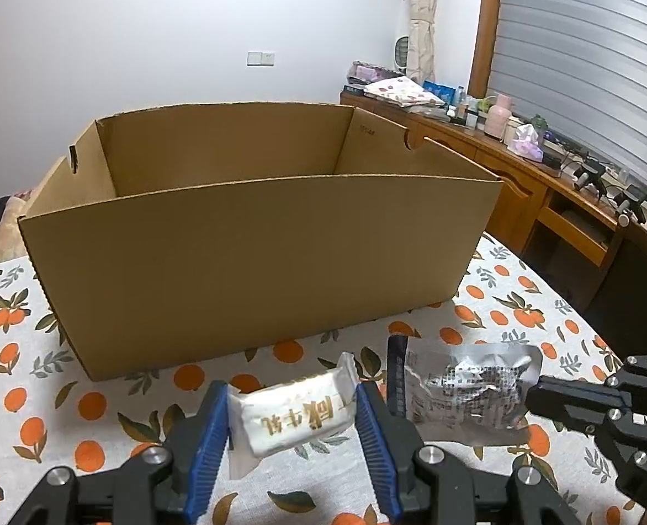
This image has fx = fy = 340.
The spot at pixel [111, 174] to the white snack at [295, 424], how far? approximately 33.2 cm
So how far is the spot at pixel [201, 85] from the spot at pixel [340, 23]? approximately 99.7 cm
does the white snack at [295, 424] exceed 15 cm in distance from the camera no
